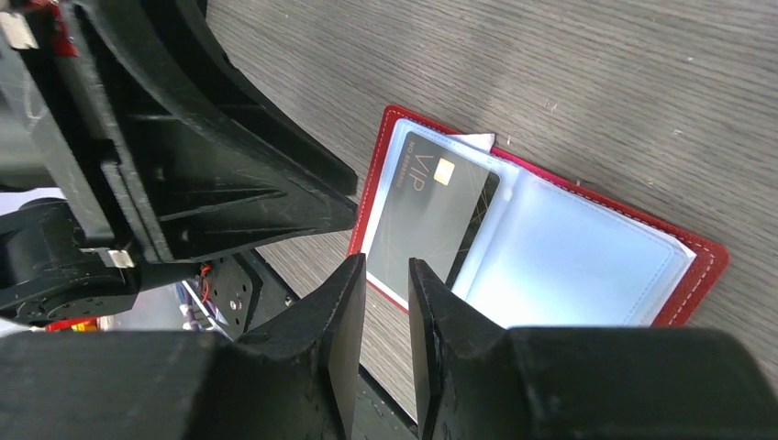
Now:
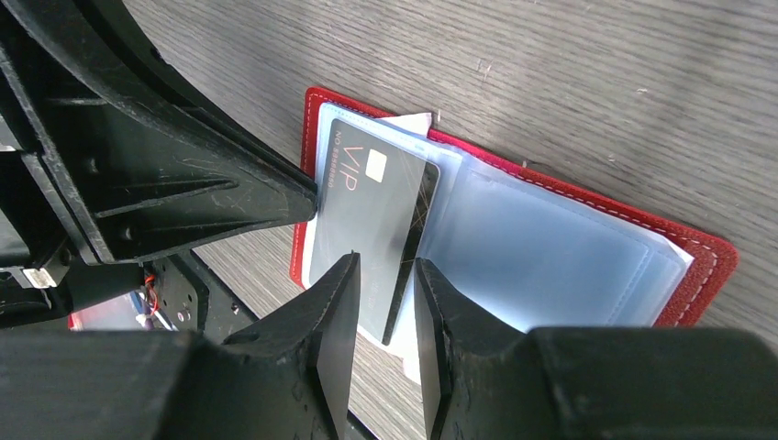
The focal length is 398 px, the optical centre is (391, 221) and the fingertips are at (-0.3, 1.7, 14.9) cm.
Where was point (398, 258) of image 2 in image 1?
[456, 247]
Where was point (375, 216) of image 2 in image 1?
[437, 213]
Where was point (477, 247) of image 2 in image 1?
[525, 243]
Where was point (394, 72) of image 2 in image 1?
[473, 104]
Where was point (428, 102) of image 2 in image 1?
[501, 129]
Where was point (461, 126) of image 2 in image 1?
[527, 150]
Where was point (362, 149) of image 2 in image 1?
[433, 158]
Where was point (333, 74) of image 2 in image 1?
[417, 101]
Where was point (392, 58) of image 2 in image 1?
[472, 92]
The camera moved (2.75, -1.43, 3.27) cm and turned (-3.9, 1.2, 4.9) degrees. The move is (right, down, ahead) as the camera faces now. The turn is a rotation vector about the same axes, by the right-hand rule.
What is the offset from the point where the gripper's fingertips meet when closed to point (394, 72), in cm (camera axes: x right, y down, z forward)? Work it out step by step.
Match in image 1: (473, 104)
Lens distortion: small
Without the rotation = (473, 104) rotated by (3.9, -1.2, -4.9) degrees = (455, 68)
Disparity in x = 455 - 394 = 61 px
Pixels from centre = 455 - 391 = 64 px
Depth = (focal length * move right - pixels from centre * move ahead) / disparity = (398 * 2.75 - 64 * 3.27) / 61 = (1094.5 - 209.28) / 61 = 885.22 / 61 = 14.5 cm
Right of the camera = (x - centre x) * depth / focal length = (394 - 391) * 14.5 / 398 = 0.1 cm
Down from the camera = (y - centre y) * depth / focal length = (72 - 221) * 14.5 / 398 = -5.4 cm
Offset = (right, down, depth) - fingertips = (0.1, -5.4, 14.5) - (-0.3, 1.7, 14.9) = (0.4, -7.1, -0.4) cm
Between the fingers? no
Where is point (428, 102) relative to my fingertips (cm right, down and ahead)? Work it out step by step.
Match in image 1: (501, 129)
Lens distortion: small
Without the rotation = (501, 129) rotated by (3.9, -1.2, -4.9) degrees = (485, 92)
Disparity in x = 485 - 428 = 57 px
Pixels from centre = 485 - 391 = 94 px
Depth = (focal length * move right - pixels from centre * move ahead) / disparity = (398 * 2.75 - 94 * 3.27) / 57 = (1094.5 - 307.38) / 57 = 787.12 / 57 = 13.8 cm
Right of the camera = (x - centre x) * depth / focal length = (428 - 391) * 13.8 / 398 = 1.3 cm
Down from the camera = (y - centre y) * depth / focal length = (102 - 221) * 13.8 / 398 = -4.1 cm
Offset = (right, down, depth) - fingertips = (1.3, -4.1, 13.8) - (-0.3, 1.7, 14.9) = (1.6, -5.8, -1.1) cm
Between the fingers? no
